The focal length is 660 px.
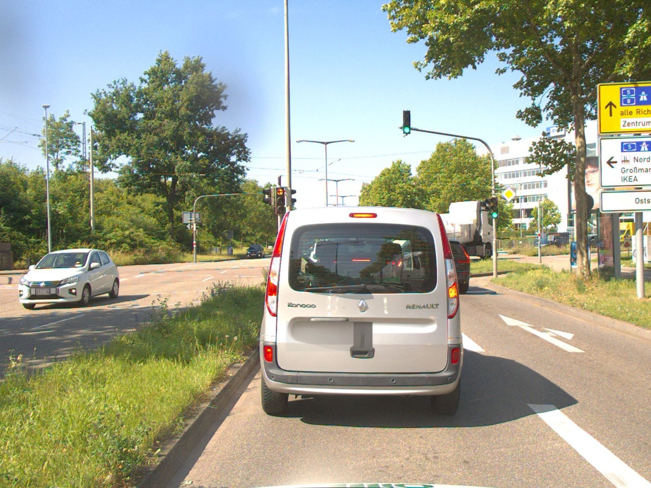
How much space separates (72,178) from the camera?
6601 cm

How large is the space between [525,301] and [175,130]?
5730cm

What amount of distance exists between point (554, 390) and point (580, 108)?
18.2m

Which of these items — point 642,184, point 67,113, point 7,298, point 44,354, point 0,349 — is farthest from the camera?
point 67,113

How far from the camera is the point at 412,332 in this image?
531cm

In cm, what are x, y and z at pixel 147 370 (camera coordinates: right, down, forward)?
(-168, 114, 627)

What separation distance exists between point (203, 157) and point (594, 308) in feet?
210

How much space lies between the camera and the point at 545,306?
51.8ft

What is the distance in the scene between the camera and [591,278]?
61.8 feet

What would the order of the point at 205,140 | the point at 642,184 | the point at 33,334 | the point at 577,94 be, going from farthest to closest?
the point at 205,140, the point at 577,94, the point at 642,184, the point at 33,334

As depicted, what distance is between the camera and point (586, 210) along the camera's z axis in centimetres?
1885

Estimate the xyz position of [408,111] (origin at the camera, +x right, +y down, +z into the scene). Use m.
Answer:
(3.02, -4.56, 23.65)

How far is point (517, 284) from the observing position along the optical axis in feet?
66.2

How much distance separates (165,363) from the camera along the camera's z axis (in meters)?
6.64

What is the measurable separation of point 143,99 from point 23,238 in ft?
101

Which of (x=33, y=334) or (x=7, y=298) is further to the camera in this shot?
(x=7, y=298)

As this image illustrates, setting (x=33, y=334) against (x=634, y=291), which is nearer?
(x=33, y=334)

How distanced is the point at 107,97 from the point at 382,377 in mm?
76443

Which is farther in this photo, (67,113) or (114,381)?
(67,113)

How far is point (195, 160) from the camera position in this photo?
7133 cm

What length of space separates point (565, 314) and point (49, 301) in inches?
520

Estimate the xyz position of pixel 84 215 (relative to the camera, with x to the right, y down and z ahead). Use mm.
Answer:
(-19378, -2217, 53571)

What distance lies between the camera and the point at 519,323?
12457mm
